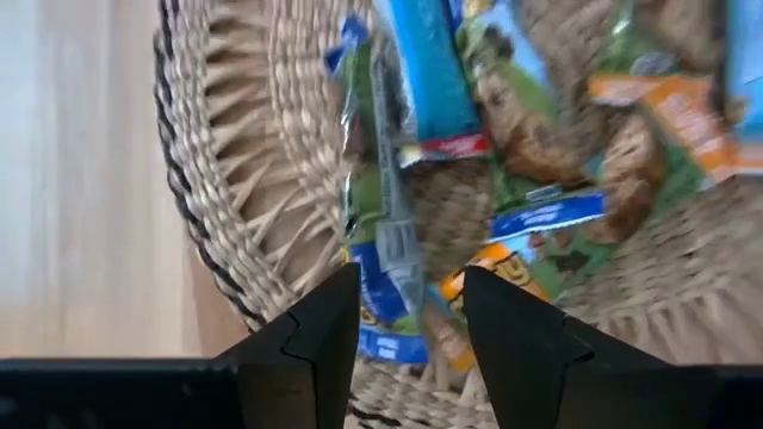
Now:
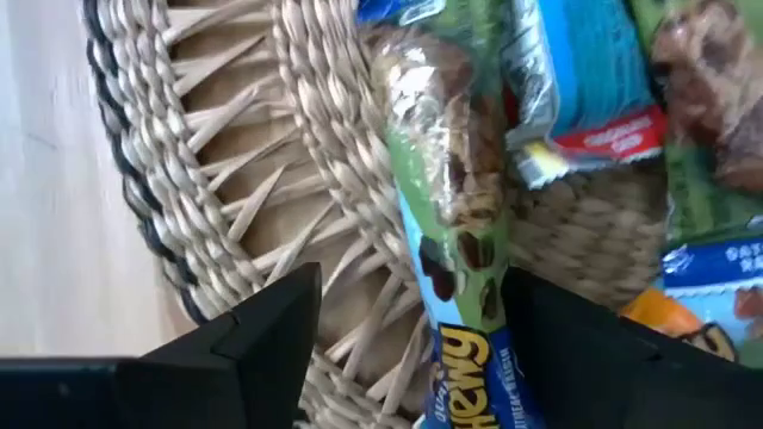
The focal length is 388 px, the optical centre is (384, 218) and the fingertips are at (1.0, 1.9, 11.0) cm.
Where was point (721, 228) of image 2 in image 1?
[514, 199]
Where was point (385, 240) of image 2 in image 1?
[331, 210]
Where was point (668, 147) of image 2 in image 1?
[487, 150]
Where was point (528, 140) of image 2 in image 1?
[404, 142]
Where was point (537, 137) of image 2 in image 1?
[409, 141]
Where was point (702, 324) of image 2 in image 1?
[510, 253]
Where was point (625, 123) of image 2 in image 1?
[465, 137]
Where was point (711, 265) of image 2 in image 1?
[515, 222]
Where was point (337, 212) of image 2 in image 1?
[303, 192]
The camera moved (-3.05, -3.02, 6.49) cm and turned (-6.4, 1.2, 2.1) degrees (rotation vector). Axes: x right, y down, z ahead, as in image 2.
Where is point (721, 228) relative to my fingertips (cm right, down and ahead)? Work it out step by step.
In image 1: (514, 199)
Lens distortion: small
Corrected for the turn = (514, 199) rotated by (6.4, -1.2, -2.1) degrees = (505, 151)
Disparity in x = 505 − 721 = -216 px
Pixels from centre = 505 − 384 = 121 px
Depth = (focal length × move right − pixels from centre × move ahead) / disparity = (388 × (-3.05) − 121 × 6.49) / (-216) = (-1183.4 − 785.29) / (-216) = -1968.69 / (-216) = 9.1 cm
Right of the camera = (x − centre x) × depth / focal length = (721 − 384) × 9.1 / 388 = 7.9 cm
Down from the camera = (y − centre y) × depth / focal length = (228 − 218) × 9.1 / 388 = 0.2 cm
Offset = (right, down, depth) − fingertips = (7.9, 0.2, 9.1) − (1.0, 1.9, 11.0) = (6.9, -1.7, -1.9) cm
Is that point where the fingertips would close? no
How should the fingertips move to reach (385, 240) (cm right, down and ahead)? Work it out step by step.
In image 1: (331, 210)
Lens distortion: small
Corrected for the turn = (331, 210) rotated by (6.4, -1.2, -2.1) degrees = (321, 168)
Disparity in y = 168 − 240 = -72 px
Pixels from centre = 168 − 218 = -50 px
Depth = (focal length × move down − pixels from centre × move ahead) / disparity = (388 × (-3.02) − (-50) × 6.49) / (-72) = (-1171.76 − (-324.5)) / (-72) = -847.26 / (-72) = 11.8 cm
Right of the camera = (x − centre x) × depth / focal length = (385 − 384) × 11.8 / 388 = 0.0 cm
Down from the camera = (y − centre y) × depth / focal length = (240 − 218) × 11.8 / 388 = 0.7 cm
Offset = (right, down, depth) − fingertips = (0.0, 0.7, 11.8) − (1.0, 1.9, 11.0) = (-1.0, -1.2, 0.8) cm
Is that point where the fingertips would close? maybe
